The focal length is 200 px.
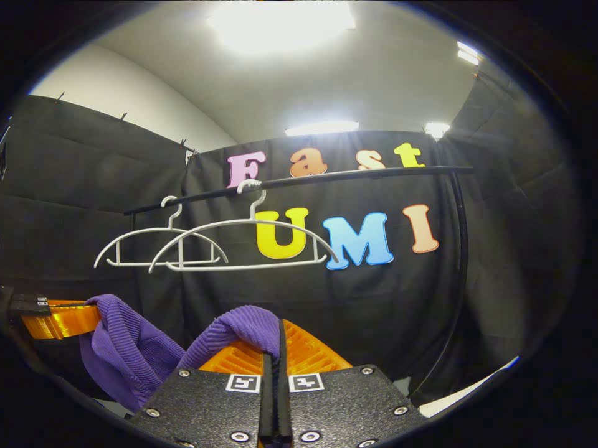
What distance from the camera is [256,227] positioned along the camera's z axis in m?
1.097

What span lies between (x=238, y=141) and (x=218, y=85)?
4.557 ft

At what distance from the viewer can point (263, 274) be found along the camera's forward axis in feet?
3.372

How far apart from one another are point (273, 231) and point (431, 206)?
94.8cm

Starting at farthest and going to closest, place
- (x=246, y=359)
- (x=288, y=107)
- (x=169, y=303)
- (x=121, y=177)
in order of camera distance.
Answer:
(x=288, y=107), (x=169, y=303), (x=121, y=177), (x=246, y=359)

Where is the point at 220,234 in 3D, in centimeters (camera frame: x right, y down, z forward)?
(-46.3, 7.2, 110.8)

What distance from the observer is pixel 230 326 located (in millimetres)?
102

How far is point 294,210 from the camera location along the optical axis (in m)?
1.109

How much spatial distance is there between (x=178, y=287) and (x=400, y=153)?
5.598 ft

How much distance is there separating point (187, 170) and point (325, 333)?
4.999 ft

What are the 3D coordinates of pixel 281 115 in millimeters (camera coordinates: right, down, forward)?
(-193, -1760, 2452)

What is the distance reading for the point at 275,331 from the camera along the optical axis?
0.110m

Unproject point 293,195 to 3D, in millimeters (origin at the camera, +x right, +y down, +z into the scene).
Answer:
(-32, -185, 1133)

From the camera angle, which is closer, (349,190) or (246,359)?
(246,359)

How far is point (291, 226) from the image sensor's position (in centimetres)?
41.1

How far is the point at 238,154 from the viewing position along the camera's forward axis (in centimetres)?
124.1

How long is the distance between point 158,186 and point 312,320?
1271 millimetres

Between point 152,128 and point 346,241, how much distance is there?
2171 millimetres

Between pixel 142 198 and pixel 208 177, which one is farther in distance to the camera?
pixel 208 177

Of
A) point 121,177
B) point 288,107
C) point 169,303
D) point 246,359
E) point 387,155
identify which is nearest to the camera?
point 246,359

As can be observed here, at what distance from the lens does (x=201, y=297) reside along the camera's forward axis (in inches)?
39.98

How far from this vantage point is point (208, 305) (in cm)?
100.0

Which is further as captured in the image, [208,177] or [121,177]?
[208,177]
